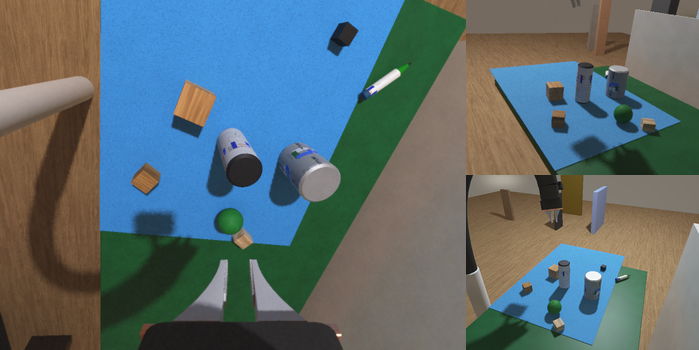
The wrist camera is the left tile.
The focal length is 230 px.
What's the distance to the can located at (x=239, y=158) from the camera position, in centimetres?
30.9 centimeters

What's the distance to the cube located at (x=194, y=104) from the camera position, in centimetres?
34.7 centimeters

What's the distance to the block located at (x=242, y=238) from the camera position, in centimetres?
52.5 centimeters

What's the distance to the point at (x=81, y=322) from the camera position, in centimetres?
153.8 centimeters

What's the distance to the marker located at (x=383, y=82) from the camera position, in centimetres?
41.5 centimeters

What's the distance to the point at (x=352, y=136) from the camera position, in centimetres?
47.6 centimeters

